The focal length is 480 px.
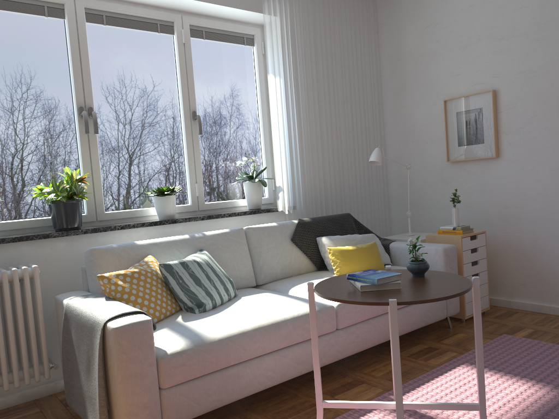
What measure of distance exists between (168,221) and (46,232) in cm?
74

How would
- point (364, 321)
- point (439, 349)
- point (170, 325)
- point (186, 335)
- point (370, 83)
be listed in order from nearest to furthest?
point (186, 335)
point (170, 325)
point (364, 321)
point (439, 349)
point (370, 83)

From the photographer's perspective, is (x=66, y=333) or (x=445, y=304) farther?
(x=445, y=304)

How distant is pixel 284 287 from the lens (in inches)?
123

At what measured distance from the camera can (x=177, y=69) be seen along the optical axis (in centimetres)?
357

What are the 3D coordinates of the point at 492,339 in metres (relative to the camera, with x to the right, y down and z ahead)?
(1.39, 0.79, 3.15)

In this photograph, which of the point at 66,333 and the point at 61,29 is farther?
the point at 61,29

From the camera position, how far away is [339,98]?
13.7ft

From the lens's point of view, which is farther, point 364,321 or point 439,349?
point 439,349

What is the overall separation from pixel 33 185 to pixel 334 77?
2.51m

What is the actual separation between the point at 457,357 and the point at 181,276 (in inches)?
66.3

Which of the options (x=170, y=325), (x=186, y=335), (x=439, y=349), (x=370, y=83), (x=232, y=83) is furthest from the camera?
(x=370, y=83)

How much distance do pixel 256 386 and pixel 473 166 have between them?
2.68 metres

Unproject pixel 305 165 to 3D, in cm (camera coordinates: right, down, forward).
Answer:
(21, -43, 392)

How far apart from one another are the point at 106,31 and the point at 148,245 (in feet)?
5.03

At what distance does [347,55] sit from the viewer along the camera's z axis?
166 inches

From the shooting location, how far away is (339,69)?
13.7 ft

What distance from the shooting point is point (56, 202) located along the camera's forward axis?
2850 mm

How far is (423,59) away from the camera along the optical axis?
4.25 m

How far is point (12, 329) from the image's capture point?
2502 millimetres

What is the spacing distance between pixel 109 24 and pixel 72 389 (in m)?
2.33

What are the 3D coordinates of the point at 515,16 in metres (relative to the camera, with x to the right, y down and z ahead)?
(1.75, -1.50, 3.60)

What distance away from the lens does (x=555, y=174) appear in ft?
11.5
